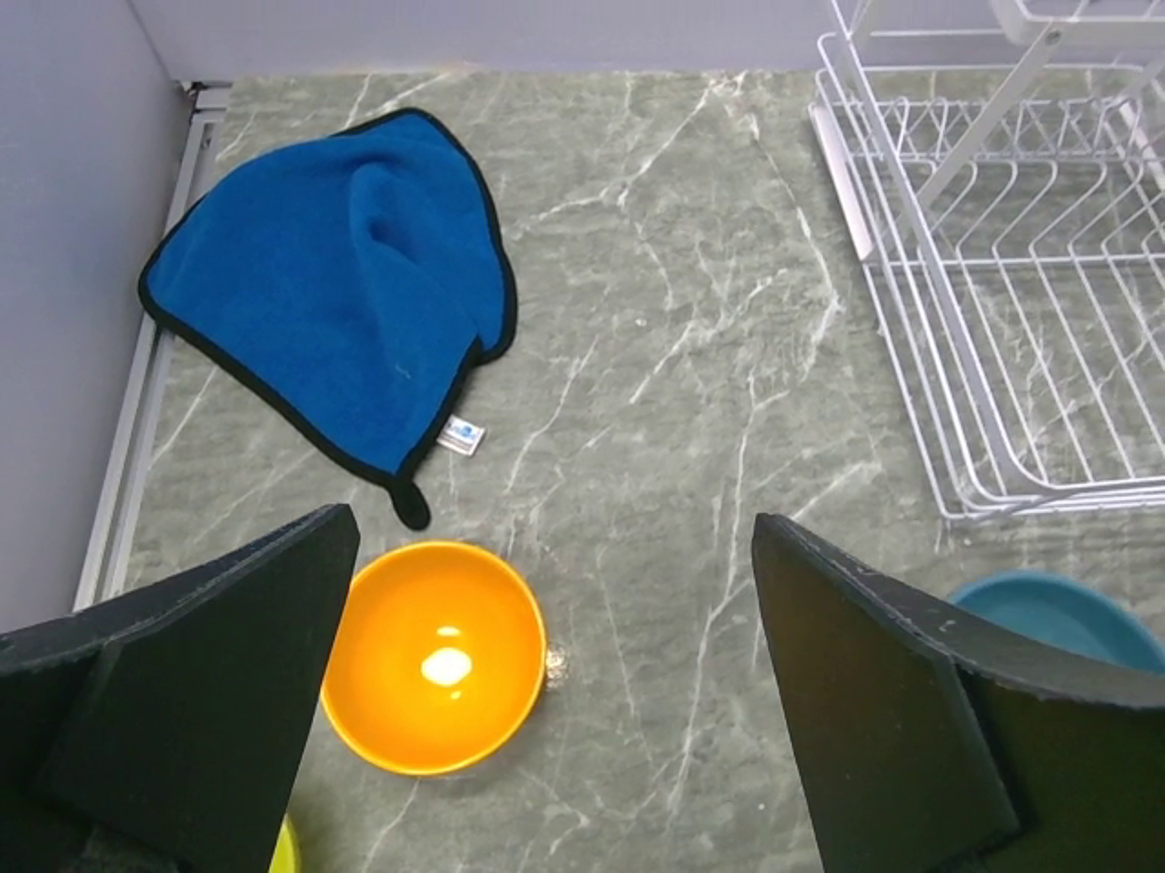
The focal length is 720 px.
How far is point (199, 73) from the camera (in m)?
0.615
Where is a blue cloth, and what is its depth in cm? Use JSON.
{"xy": [337, 273], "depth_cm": 50.9}
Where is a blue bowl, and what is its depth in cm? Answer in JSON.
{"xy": [1045, 608], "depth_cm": 41.4}
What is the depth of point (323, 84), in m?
0.606
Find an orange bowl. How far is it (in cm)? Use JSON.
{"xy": [439, 653], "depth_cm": 38.8}
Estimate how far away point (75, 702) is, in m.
0.068
